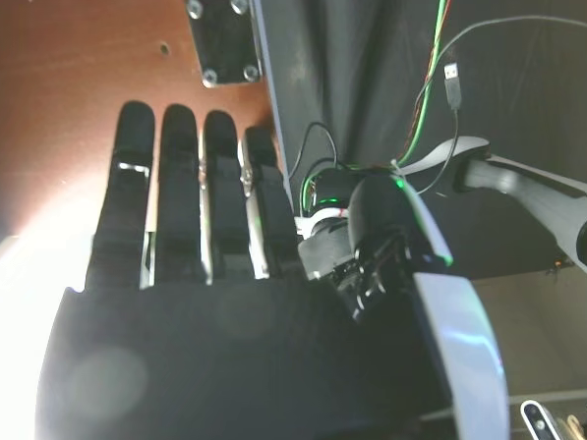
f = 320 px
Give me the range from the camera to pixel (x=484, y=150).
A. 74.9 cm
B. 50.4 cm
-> B.
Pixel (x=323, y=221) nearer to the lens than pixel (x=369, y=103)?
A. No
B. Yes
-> B.
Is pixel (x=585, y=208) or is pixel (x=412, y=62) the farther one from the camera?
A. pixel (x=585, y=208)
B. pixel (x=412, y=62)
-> B.
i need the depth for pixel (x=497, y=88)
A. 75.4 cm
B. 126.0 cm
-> A.
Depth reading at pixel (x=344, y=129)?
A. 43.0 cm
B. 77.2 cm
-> B.
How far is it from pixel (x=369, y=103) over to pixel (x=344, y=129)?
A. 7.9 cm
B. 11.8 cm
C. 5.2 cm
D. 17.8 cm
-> A.
